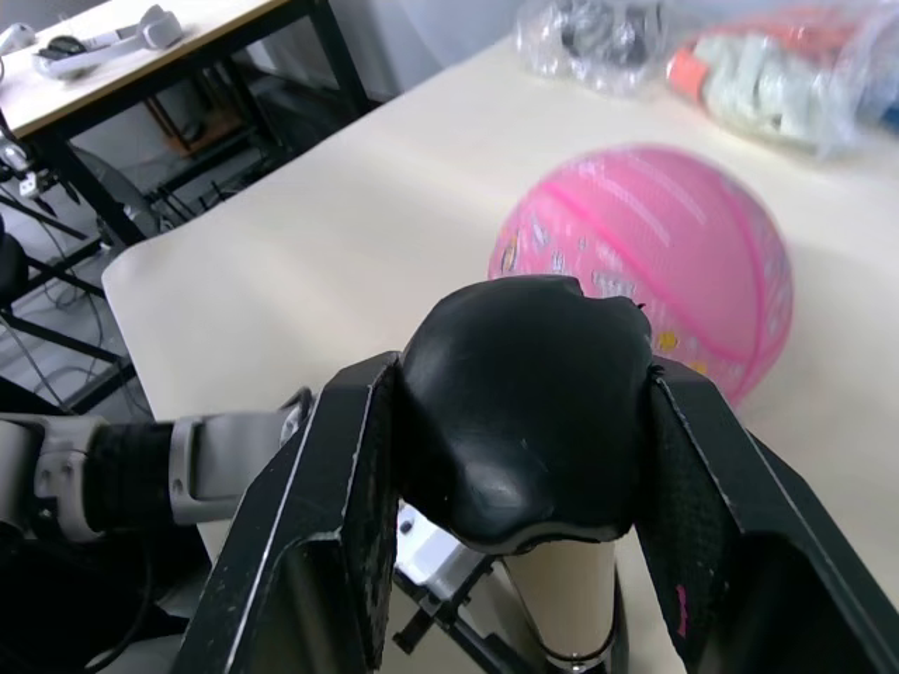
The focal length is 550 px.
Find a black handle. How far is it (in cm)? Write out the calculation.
Location: (524, 409)
Opposite edges: (395, 415), (645, 415)
Span in the image = 645 − 395 = 250 px
Real span ≈ 3.7 cm
Distance = focal length × real span ÷ span in the image = 550 × 3.7 ÷ 250 = 8.1 cm
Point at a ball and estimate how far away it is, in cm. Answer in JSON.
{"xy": [662, 253], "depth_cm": 27.4}
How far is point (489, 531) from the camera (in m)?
0.070
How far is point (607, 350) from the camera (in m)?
0.082
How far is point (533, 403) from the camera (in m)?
0.075
